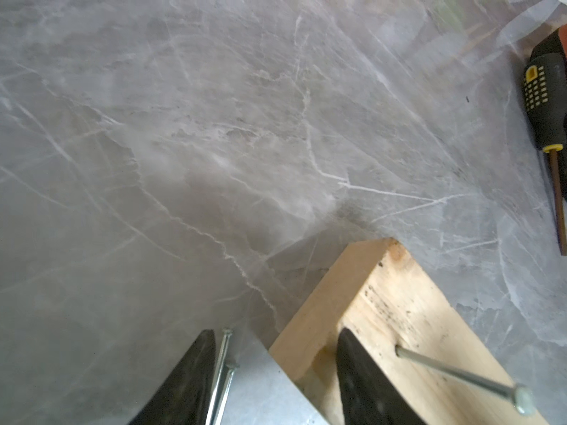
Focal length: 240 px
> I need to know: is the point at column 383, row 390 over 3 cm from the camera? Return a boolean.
true
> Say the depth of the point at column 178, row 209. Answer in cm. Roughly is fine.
Roughly 13 cm from the viewpoint.
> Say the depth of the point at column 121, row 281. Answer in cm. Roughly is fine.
Somewhere near 11 cm.
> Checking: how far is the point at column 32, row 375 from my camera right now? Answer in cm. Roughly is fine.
9 cm, roughly.
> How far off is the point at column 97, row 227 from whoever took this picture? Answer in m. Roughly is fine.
The camera is 0.11 m from the point at column 97, row 227.
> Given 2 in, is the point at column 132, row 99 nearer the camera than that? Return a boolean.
false
